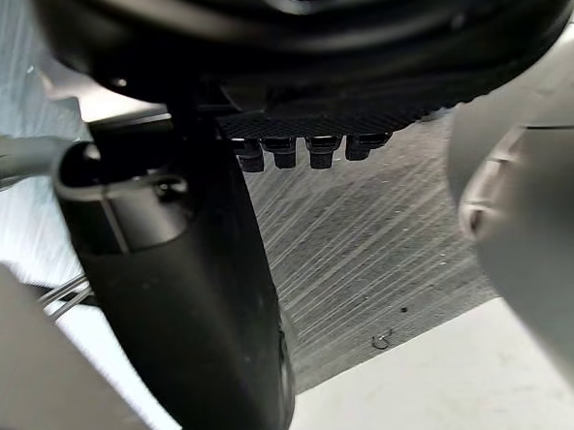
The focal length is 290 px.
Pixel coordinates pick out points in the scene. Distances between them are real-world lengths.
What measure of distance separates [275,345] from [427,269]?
2.130ft

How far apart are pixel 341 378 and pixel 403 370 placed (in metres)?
0.23

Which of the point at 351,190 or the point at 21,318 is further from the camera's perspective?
the point at 351,190

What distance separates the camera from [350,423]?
0.63 meters

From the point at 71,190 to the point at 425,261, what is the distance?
2.234ft

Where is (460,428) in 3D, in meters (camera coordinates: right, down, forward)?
(0.265, 0.327, 0.436)

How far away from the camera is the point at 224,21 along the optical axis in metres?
0.04

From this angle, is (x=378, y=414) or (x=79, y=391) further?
(x=378, y=414)

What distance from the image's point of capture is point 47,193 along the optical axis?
1059mm

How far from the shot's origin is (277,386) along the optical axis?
0.07 m

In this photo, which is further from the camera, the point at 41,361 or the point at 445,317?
the point at 445,317

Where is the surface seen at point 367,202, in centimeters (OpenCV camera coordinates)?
(17.4, -2.6, 63.6)

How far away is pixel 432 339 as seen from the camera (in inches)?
25.12

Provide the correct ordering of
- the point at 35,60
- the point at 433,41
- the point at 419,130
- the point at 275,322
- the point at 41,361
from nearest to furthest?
the point at 433,41
the point at 275,322
the point at 41,361
the point at 419,130
the point at 35,60

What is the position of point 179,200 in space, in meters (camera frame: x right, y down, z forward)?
(-0.015, -0.002, 0.041)

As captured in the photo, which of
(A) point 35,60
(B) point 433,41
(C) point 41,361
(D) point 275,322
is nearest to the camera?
(B) point 433,41

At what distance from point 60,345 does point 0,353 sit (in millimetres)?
27

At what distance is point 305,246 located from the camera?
73.3cm

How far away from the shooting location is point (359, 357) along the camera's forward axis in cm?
77.5

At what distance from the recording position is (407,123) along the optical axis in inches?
2.96

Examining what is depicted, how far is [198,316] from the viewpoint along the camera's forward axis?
0.05 metres

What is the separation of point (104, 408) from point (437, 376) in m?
0.63

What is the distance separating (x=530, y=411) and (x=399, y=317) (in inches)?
12.70
